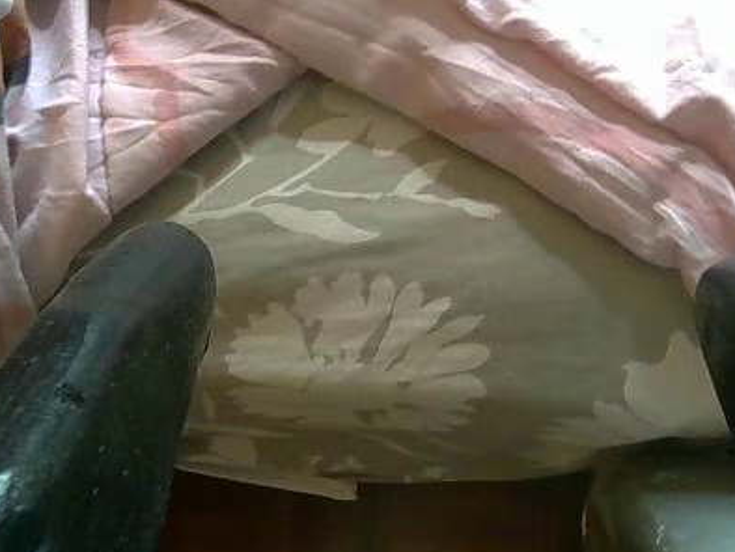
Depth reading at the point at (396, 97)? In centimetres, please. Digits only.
27.8
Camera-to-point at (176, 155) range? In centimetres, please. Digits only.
28.4
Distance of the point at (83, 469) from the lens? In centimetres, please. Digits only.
6.2
